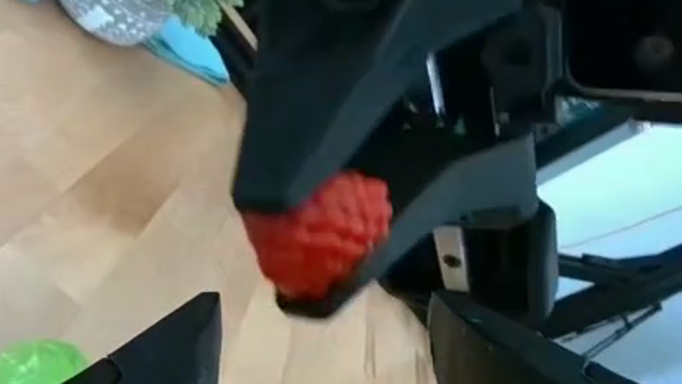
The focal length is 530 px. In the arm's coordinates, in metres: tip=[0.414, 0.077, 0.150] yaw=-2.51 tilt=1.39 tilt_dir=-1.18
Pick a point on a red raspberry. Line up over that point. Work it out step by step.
Red raspberry: pixel (310, 240)
Spot straight below the gripper: (314, 311)
Gap right in the picture ≈ -0.017 m
Gap up in the picture ≈ -0.001 m
Picture right, in the arm's axes = (cos(yaw), sin(yaw)) = (cos(-2.51), sin(-2.51)) = (-0.807, -0.590)
Picture up, in the arm's axes = (-sin(yaw), cos(yaw)) = (0.590, -0.807)
Move = gap right × picture right + gap up × picture up = -0.017 × (-0.807, -0.590) + (-0.001) × (0.590, -0.807) = (0.013, 0.011) m
Goal = tip + move = (0.414, 0.077) + (0.013, 0.011) = (0.427, 0.088) m
Distance to move = √(0.013² + 0.011²) = 0.017 m
Lined up already (within 0.02 m)? 0.017 < 0.02, so yes
